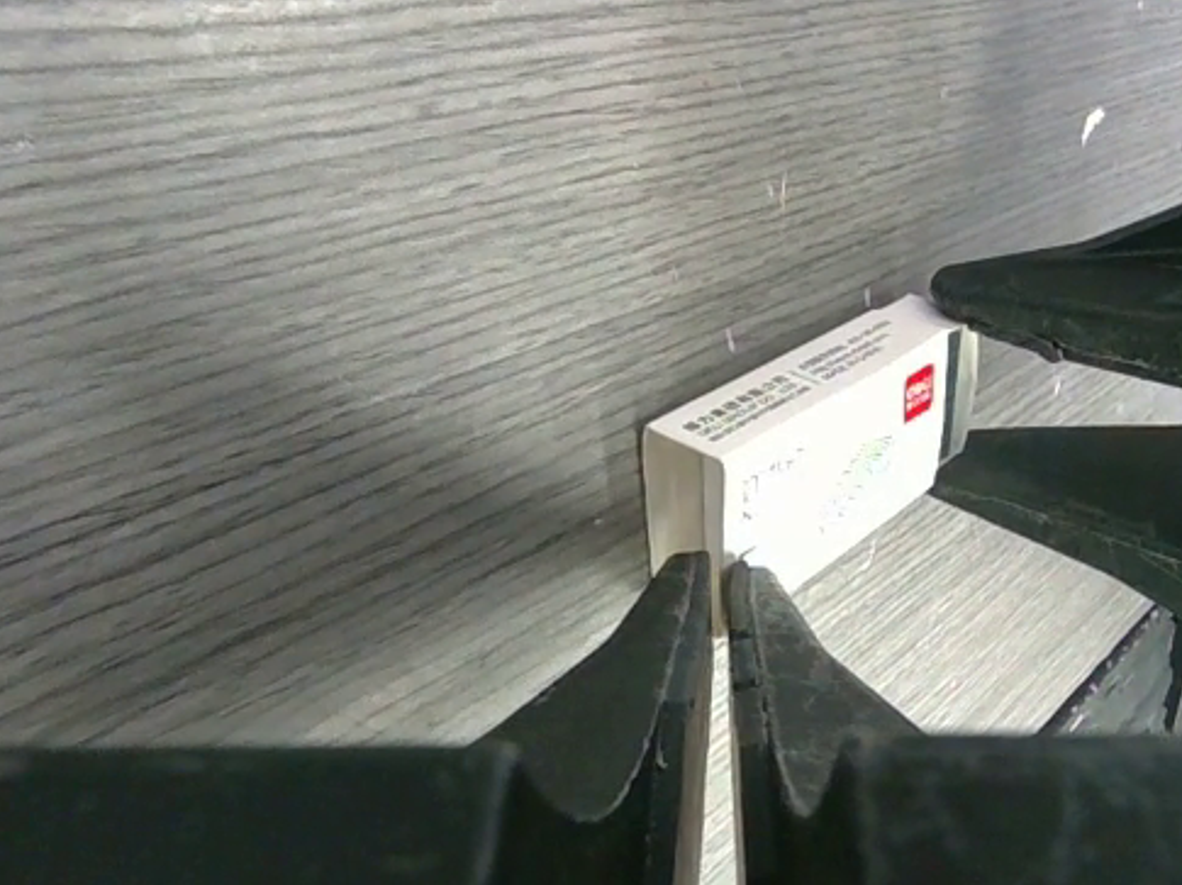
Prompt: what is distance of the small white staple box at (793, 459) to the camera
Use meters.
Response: Roughly 0.148 m.

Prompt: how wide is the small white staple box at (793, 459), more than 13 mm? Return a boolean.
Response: true

